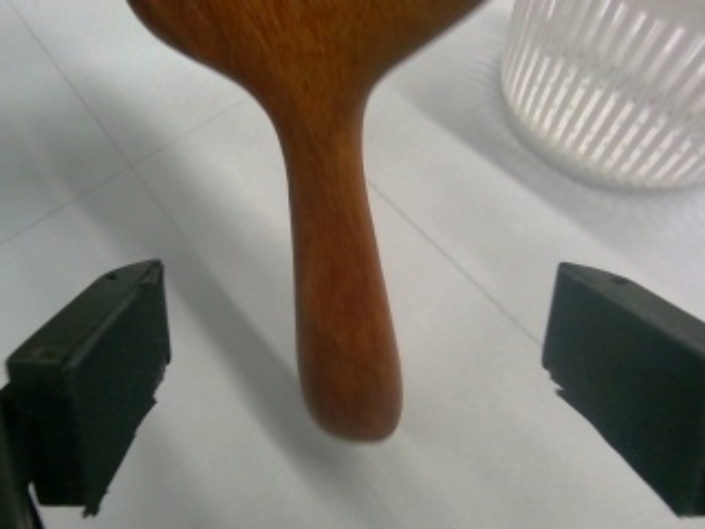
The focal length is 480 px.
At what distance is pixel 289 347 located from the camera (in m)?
0.21

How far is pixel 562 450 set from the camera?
190mm

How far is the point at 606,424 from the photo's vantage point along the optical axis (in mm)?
86

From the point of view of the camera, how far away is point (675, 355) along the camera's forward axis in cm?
7.2

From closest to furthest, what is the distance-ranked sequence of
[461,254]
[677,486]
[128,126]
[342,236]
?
[677,486], [342,236], [461,254], [128,126]

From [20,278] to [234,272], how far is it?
10.8cm

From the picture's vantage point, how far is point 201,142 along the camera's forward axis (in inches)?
10.35

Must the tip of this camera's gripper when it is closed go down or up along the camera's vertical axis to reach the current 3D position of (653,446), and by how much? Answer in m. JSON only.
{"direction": "down", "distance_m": 0.021}

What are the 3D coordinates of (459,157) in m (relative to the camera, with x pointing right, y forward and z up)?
(0.055, 0.256, 0.056)

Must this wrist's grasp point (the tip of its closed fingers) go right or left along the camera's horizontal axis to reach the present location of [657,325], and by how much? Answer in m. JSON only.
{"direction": "right", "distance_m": 0.047}

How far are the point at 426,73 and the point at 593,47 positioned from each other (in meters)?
0.10

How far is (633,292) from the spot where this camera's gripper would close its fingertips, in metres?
0.06

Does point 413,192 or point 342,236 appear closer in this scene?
point 342,236

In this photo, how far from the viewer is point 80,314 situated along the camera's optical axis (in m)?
0.08

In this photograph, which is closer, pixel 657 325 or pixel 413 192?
pixel 657 325

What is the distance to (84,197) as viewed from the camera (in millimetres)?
246

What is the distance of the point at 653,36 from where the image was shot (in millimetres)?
180

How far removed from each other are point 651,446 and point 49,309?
236mm

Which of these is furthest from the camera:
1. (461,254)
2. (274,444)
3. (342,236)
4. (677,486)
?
(461,254)

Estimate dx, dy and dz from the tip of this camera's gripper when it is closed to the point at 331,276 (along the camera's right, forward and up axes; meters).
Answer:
(-0.005, 0.006, 0.003)

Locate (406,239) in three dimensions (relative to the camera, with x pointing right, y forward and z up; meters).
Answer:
(0.025, 0.233, 0.012)

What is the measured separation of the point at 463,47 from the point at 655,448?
271 millimetres

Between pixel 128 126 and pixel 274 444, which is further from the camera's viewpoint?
pixel 128 126

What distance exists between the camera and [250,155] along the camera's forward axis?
25.8 cm

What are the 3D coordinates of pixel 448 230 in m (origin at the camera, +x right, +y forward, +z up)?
(0.045, 0.235, 0.016)

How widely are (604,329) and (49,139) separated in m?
0.30
